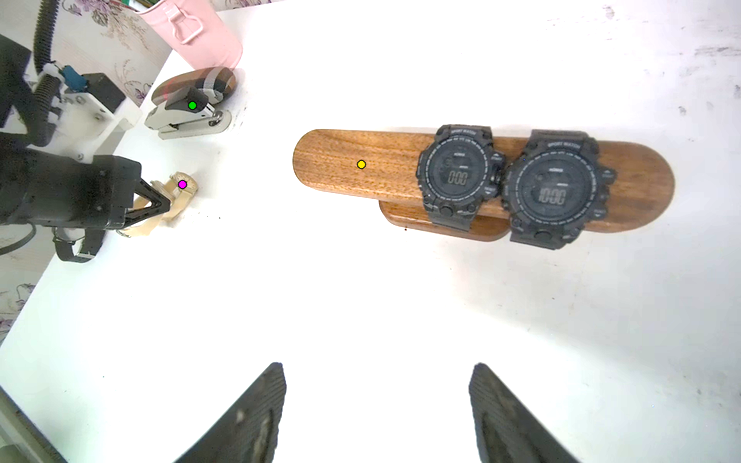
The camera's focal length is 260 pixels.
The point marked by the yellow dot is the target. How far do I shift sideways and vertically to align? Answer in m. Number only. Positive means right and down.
[-0.010, -0.039]
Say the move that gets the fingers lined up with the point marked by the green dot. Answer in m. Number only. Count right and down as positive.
[-0.263, -0.071]
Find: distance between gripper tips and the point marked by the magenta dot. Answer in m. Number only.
0.394
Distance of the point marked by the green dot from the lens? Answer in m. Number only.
0.371
